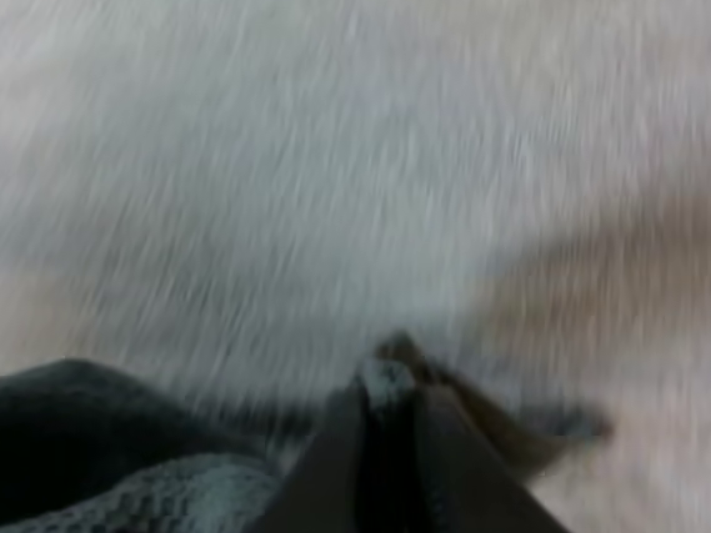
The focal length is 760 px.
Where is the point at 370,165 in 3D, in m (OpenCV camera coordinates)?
(0.007, -0.047, 0.352)

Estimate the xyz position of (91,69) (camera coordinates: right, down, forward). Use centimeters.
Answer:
(-15.1, -11.3, 44.0)

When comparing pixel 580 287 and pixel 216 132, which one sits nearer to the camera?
pixel 580 287

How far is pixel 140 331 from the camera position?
0.409 meters

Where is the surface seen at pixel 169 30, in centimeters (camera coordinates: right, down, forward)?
(-10.1, -12.8, 41.4)

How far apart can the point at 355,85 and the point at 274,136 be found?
1.95 inches

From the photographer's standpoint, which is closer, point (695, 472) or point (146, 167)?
point (695, 472)

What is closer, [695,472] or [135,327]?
[695,472]

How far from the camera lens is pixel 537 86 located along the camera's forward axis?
31.8cm

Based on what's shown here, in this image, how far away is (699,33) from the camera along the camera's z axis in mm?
291

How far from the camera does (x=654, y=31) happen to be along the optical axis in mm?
298

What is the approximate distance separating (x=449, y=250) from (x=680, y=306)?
94mm

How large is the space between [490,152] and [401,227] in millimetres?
51

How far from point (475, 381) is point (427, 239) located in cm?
6.5

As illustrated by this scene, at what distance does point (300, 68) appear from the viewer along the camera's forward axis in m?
0.373

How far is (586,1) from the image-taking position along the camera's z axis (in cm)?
31.1

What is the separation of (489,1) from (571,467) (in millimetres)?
197

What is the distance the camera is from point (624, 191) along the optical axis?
0.982 feet

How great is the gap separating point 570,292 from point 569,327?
0.046 feet

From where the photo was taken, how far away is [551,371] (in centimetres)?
30.7

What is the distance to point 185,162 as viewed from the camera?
15.88 inches
